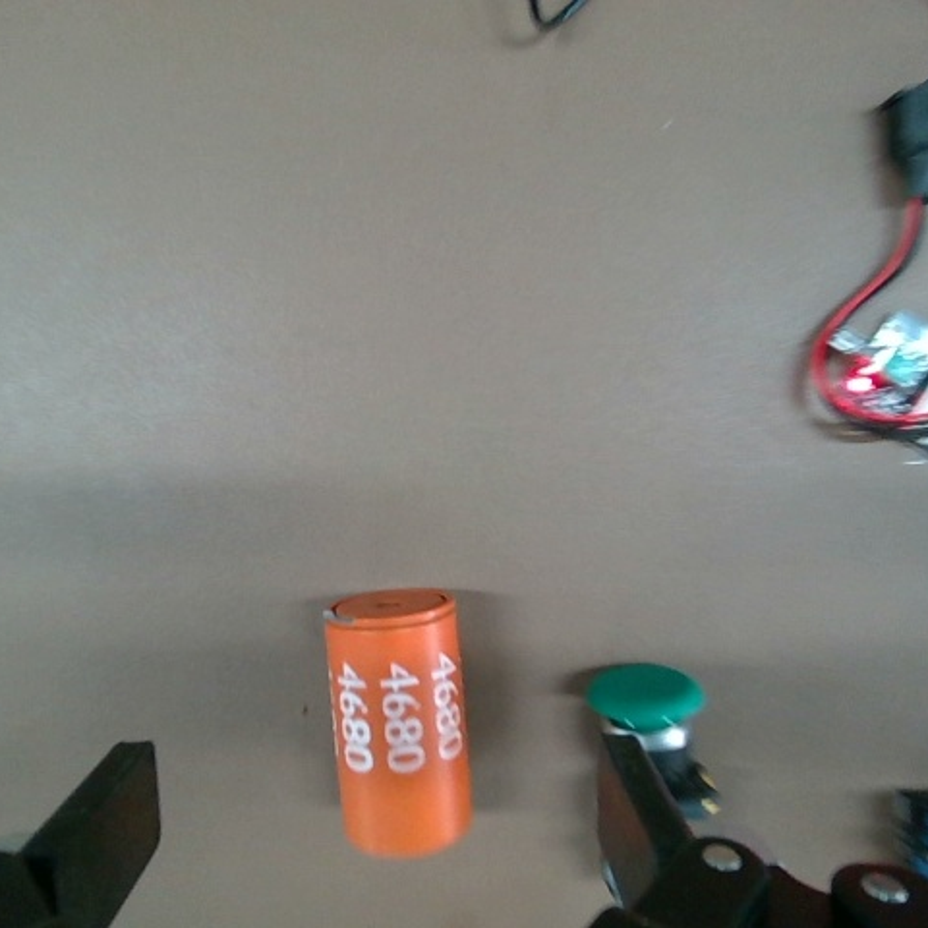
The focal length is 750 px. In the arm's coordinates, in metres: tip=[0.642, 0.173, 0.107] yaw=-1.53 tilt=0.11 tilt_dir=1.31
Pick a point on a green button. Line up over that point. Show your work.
Green button: at (640, 696)
Spot straight below the gripper: (423, 649)
Offset right in the picture ~ 0.071 m
Offset up in the picture ~ -0.020 m
Picture right, in the arm's axes = (cos(yaw), sin(yaw)) = (cos(-1.53), sin(-1.53)) = (0.041, -0.999)
Picture up, in the arm's axes = (-sin(yaw), cos(yaw)) = (0.999, 0.041)
Move = offset right * picture right + offset up * picture up = 0.071 * (0.041, -0.999) + (-0.020) * (0.999, 0.041) = (-0.017, -0.072) m
Goal = tip + move = (0.642, 0.173) + (-0.017, -0.072) = (0.625, 0.101) m
Length of the move = sqrt((-0.017)**2 + (-0.072)**2) = 0.074 m
Lined up before moving (within 0.02 m)? 0.074 >= 0.02, so no
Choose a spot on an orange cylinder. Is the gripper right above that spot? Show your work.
Orange cylinder: at (391, 638)
Spot straight below the gripper: (423, 649)
Offset right in the picture ~ -0.010 m
Offset up in the picture ~ 0.004 m
Picture right, in the arm's axes = (cos(yaw), sin(yaw)) = (cos(-1.53), sin(-1.53)) = (0.041, -0.999)
Picture up, in the arm's axes = (-sin(yaw), cos(yaw)) = (0.999, 0.041)
Move = offset right * picture right + offset up * picture up = -0.010 * (0.041, -0.999) + 0.004 * (0.999, 0.041) = (0.004, 0.010) m
Goal = tip + move = (0.642, 0.173) + (0.004, 0.010) = (0.646, 0.183) m
Length of the move = sqrt(0.004**2 + 0.010**2) = 0.011 m
Lined up (within 0.02 m)? 0.011 < 0.02, so yes
